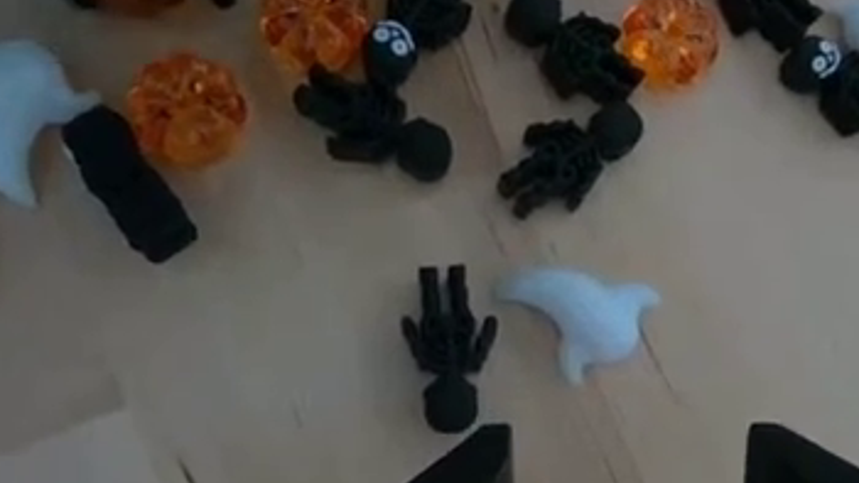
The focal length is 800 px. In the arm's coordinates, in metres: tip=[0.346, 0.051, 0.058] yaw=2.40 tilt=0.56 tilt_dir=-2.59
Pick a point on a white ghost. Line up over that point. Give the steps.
White ghost: pixel (582, 319)
Going straight down, the gripper lands at: (544, 449)
Gap right in the picture ≈ 0.006 m
Gap up in the picture ≈ 0.027 m
Picture right, in the arm's axes = (cos(yaw), sin(yaw)) = (cos(2.40), sin(2.40)) = (-0.737, 0.675)
Picture up, in the arm's axes = (-sin(yaw), cos(yaw)) = (-0.675, -0.737)
Move = gap right × picture right + gap up × picture up = 0.006 × (-0.737, 0.675) + 0.027 × (-0.675, -0.737) = (-0.023, -0.016) m
Goal = tip + move = (0.346, 0.051) + (-0.023, -0.016) = (0.323, 0.035) m
Length of the move = √((-0.023)² + (-0.016)²) = 0.028 m
Lined up already (within 0.02 m)? 0.028 ≥ 0.02, so no
